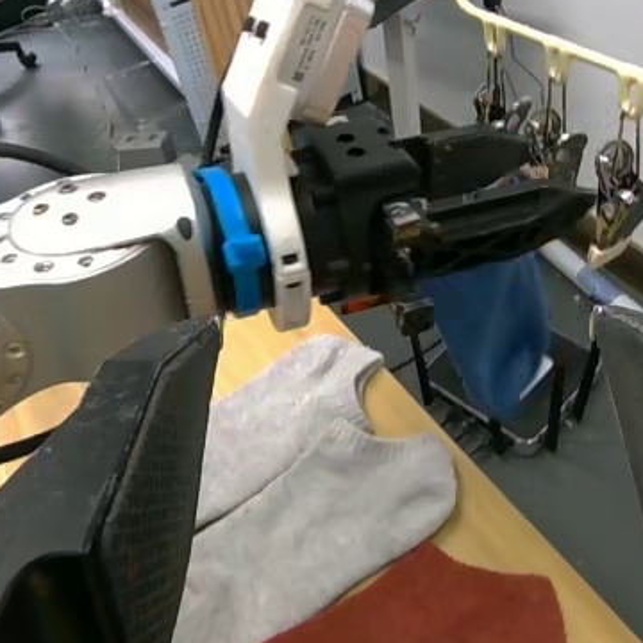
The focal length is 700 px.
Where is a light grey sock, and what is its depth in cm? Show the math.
Pixel: (361, 499)
Edges: (264, 489), (336, 596)
Size in pixels = √((336 − 264)² + (596 − 489)²) = 129 px
Physical size ≈ 7.2 cm
Distance = focal length × physical size ÷ size in pixels = 700 × 7.2 ÷ 129 = 39.1 cm
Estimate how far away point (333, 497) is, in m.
0.401
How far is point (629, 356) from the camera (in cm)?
9.6
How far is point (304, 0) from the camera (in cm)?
20.8
